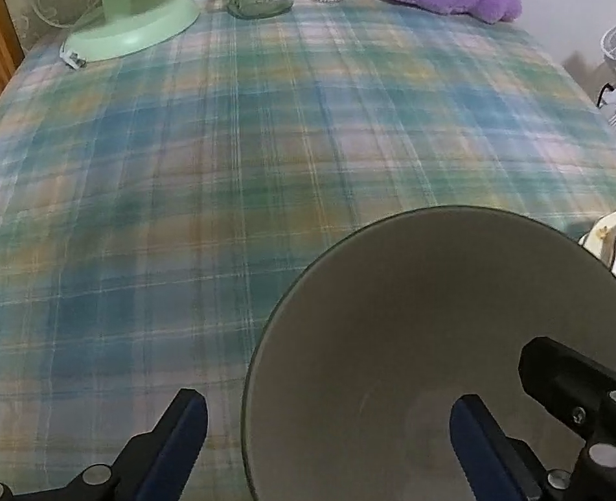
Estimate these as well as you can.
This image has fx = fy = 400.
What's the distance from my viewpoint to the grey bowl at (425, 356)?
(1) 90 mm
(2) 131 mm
(2)
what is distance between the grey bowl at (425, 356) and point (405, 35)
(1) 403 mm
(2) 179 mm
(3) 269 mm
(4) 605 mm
(1)
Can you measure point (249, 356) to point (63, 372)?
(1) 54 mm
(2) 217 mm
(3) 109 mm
(3)
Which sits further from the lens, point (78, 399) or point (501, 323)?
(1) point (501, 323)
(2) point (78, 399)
(2)
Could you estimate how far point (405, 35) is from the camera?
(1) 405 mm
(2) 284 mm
(1)
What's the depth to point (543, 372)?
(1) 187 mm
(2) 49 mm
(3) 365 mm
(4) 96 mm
(4)
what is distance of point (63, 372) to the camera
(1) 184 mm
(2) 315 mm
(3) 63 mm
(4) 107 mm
(1)
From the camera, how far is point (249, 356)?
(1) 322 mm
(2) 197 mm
(2)
